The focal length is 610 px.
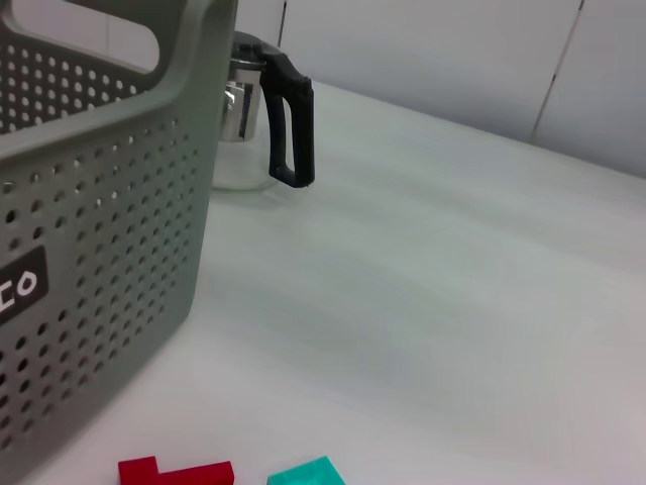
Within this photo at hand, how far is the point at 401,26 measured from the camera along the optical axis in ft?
2.781

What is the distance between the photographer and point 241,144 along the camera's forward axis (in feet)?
1.884

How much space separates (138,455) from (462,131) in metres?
0.651

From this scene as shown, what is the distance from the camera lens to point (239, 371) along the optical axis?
34.6 cm

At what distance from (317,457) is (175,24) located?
0.768ft

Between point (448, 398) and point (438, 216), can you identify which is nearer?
point (448, 398)

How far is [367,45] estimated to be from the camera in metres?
0.871

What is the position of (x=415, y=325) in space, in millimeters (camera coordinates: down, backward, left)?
(53, -416, -67)

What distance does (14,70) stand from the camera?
0.383 meters

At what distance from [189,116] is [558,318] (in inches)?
12.55

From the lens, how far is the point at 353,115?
0.794m

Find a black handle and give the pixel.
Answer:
(288, 125)

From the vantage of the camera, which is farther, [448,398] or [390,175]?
[390,175]

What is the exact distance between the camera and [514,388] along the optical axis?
38.0 centimetres

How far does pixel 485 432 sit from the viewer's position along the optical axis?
34.1cm

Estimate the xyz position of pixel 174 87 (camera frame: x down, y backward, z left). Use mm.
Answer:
(-64, -247, 57)

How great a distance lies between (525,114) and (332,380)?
2.053ft

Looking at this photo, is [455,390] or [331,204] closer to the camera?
[455,390]
